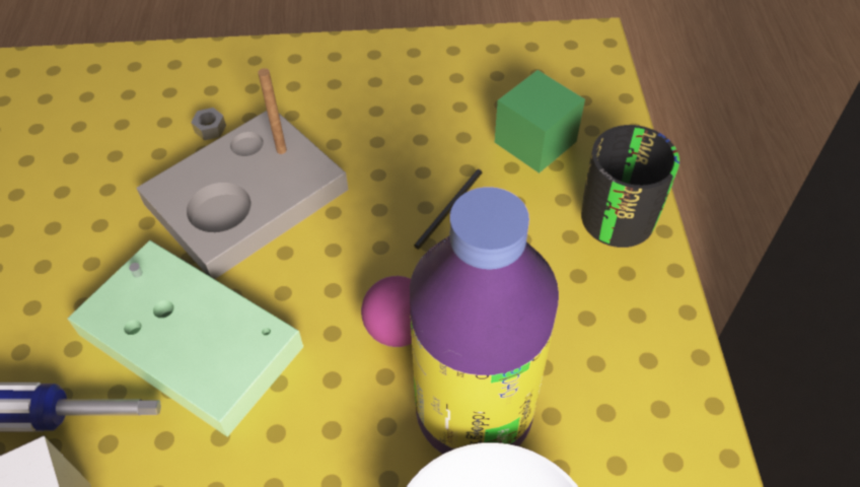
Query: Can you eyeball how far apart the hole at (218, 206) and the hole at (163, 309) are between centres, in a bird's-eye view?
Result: 7.7cm
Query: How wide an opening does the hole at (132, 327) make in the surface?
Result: 1.0cm
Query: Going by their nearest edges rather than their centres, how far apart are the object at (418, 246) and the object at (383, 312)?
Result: 4.0cm
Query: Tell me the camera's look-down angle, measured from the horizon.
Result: 54 degrees
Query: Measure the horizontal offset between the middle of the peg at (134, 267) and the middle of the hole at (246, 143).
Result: 11.5cm
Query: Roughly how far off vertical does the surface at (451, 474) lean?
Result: 18 degrees
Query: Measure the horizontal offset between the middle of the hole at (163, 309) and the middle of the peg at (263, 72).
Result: 13.3cm
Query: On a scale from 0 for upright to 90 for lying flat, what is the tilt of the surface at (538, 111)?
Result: 90 degrees
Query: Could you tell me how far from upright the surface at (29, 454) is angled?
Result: 90 degrees
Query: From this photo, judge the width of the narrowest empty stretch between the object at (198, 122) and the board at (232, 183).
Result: 1.7cm
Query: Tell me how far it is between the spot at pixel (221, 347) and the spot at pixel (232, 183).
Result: 11.9cm
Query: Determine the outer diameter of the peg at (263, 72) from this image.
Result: 0.7cm
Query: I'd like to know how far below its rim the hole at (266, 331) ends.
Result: 0.5cm
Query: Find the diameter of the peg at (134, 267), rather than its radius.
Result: 0.6cm
